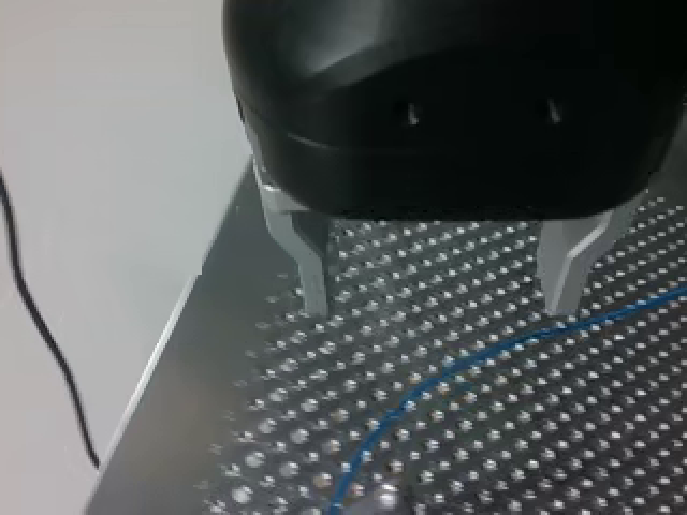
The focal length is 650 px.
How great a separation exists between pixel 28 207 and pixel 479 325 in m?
0.303

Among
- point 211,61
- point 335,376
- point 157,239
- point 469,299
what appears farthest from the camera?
point 211,61

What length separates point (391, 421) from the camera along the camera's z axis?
0.400 meters

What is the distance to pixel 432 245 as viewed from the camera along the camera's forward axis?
479 millimetres

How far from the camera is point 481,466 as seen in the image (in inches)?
15.86

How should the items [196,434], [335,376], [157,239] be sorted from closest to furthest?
[196,434] < [335,376] < [157,239]

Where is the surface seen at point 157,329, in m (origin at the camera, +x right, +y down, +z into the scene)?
(-0.115, 0.045, 0.415)

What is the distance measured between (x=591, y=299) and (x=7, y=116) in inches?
17.01

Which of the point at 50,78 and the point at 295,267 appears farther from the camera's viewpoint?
the point at 50,78

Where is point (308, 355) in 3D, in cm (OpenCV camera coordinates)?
(-2.2, 6.1, 41.1)

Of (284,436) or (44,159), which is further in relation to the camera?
(44,159)

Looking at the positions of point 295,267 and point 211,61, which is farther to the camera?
point 211,61

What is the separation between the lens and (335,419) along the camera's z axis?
0.394m

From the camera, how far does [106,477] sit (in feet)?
1.131

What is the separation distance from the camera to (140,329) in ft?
1.348

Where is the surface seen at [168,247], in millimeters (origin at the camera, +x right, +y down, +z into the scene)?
(-113, -6, 434)

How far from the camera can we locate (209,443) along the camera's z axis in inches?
14.43

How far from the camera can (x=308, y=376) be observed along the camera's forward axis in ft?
1.317

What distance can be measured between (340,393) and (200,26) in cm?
32.3

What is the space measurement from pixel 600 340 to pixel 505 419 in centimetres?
11.1

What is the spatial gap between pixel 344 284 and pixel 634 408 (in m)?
0.228

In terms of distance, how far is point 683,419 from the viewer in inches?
18.22

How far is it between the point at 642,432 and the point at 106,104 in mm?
444
